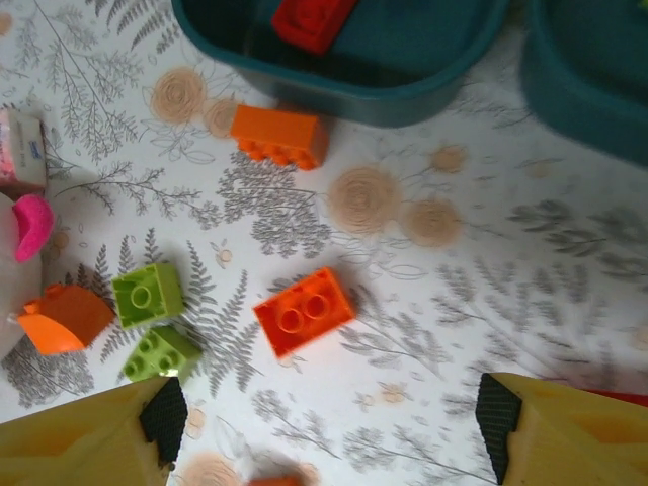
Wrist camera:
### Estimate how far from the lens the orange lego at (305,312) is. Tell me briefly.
In this image, the depth of the orange lego at (305,312) is roughly 0.213 metres.

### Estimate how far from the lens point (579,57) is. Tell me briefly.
In this image, the depth of point (579,57) is roughly 0.215 metres.

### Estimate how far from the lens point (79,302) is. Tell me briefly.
In this image, the depth of point (79,302) is roughly 0.241 metres.

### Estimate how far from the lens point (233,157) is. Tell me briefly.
In this image, the depth of point (233,157) is roughly 0.254 metres.

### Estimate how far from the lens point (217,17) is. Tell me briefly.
In this image, the depth of point (217,17) is roughly 0.229 metres.

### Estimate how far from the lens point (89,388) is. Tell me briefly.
In this image, the depth of point (89,388) is roughly 0.256 metres.

